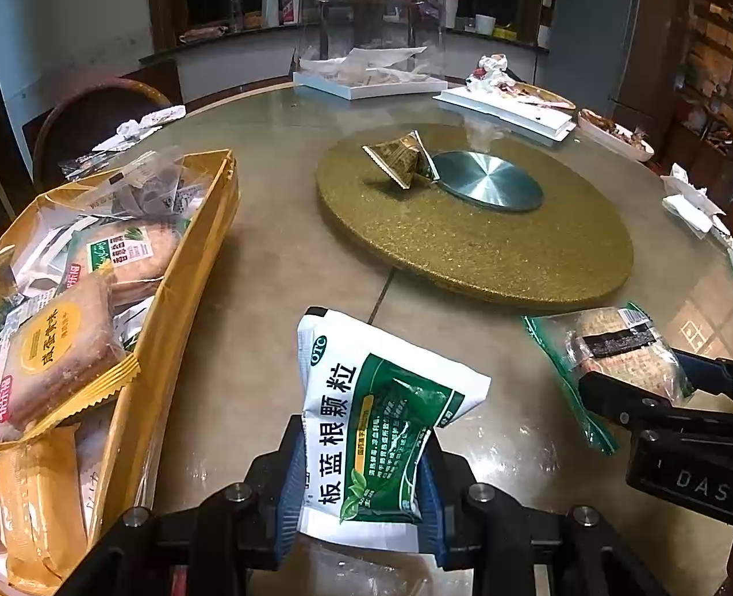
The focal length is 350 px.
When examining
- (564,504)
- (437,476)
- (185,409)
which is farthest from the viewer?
(185,409)

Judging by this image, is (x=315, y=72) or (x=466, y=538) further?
(x=315, y=72)

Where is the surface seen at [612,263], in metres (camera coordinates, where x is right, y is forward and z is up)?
(0.216, 0.256, 0.036)

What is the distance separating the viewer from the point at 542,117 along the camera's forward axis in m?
0.486

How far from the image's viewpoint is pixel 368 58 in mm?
479

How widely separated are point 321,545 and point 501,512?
10.7 cm

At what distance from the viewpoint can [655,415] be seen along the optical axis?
3.71 inches

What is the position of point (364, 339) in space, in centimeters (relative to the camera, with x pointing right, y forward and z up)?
(-0.1, 10.5, -1.2)

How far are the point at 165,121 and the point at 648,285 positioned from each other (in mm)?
774

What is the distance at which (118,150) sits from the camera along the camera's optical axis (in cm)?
45.9

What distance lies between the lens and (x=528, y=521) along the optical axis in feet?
0.196

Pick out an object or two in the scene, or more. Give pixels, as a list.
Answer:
- glass tabletop (261, 289)

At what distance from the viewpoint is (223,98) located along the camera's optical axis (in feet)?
2.117

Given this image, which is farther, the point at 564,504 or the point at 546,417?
the point at 546,417

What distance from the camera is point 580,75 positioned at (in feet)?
3.900

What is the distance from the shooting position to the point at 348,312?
22.9 cm

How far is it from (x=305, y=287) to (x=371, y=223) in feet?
0.230

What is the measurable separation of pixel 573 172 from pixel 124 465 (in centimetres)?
49.9
